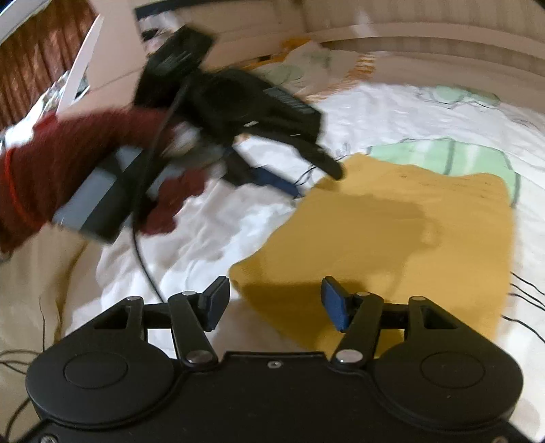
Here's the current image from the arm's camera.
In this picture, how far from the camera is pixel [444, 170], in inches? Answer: around 10.6 in
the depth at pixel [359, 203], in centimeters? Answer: around 24.2 cm
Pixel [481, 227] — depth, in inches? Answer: around 6.6 in
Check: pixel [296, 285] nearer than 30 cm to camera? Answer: yes
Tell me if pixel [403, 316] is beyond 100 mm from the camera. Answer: no
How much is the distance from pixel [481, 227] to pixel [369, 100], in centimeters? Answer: around 47.9 cm
